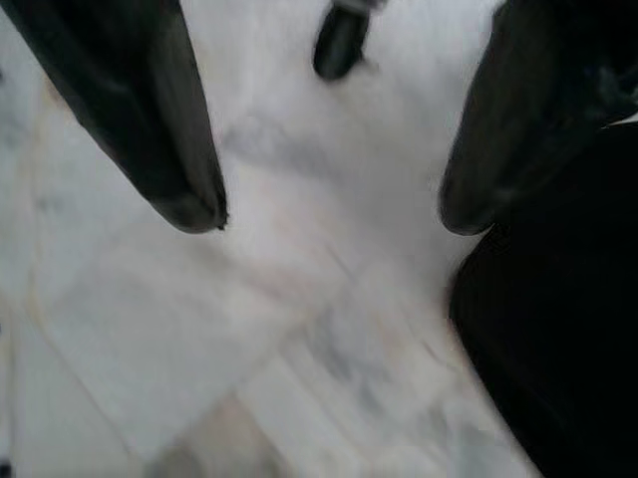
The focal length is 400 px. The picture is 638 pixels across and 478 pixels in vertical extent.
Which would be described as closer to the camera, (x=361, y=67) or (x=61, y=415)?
(x=361, y=67)

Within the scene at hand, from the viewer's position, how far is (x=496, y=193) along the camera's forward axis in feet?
0.272

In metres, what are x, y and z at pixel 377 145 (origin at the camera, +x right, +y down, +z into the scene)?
(0.094, -0.161, 0.633)

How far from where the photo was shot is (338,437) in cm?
74.1

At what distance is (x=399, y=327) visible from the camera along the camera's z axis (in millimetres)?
698

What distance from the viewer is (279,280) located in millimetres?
673

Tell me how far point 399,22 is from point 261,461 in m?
0.796

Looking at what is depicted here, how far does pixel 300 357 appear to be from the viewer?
699 mm

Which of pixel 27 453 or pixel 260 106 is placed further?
pixel 27 453

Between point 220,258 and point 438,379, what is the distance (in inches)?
17.59

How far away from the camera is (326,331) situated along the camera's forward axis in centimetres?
69.1

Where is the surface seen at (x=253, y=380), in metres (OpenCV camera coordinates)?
(-0.115, 0.238, 0.709)

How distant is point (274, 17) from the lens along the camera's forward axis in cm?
58.7

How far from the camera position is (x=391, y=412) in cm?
73.5

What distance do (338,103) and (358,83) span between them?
0.141 ft

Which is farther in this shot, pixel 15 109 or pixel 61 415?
pixel 61 415

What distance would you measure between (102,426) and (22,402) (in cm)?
16.2

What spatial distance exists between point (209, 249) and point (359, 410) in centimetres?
39.7

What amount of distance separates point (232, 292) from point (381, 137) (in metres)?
0.352

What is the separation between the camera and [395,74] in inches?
24.08

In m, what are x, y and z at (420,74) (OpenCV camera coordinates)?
(0.158, -0.267, 0.612)
